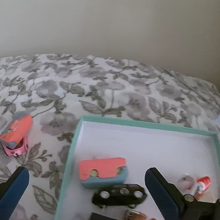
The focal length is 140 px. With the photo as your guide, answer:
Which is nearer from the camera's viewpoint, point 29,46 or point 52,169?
point 52,169

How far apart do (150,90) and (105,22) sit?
0.275m

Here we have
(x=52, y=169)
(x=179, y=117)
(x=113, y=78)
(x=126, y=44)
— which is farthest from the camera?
(x=126, y=44)

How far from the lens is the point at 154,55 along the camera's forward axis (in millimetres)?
465

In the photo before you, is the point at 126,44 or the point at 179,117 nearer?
the point at 179,117

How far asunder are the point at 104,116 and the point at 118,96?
0.063 meters

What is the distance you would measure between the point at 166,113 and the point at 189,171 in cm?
13.6

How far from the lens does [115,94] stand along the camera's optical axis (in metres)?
0.318

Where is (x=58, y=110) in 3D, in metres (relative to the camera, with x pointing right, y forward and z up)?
(-0.108, 0.284, 0.000)

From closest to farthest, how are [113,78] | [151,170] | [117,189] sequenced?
1. [151,170]
2. [117,189]
3. [113,78]

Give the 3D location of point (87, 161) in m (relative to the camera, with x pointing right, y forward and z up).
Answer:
(-0.032, 0.195, -0.076)

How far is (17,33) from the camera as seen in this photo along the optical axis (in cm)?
43.2

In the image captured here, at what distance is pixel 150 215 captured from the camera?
0.536 ft

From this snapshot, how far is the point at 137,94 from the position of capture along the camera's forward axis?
32.7 centimetres

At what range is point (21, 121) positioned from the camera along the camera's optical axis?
217mm

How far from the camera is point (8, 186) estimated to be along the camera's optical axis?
5.9cm

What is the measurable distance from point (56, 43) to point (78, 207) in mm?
527

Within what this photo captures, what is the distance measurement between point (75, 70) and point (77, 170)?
28.9 centimetres

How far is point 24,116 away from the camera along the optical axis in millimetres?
227

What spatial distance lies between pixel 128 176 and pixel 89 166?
2.61 inches

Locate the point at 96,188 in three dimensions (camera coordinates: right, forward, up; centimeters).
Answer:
(-1.8, 18.5, -11.7)

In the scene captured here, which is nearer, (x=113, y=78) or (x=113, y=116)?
(x=113, y=116)

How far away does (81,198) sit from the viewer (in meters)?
0.173
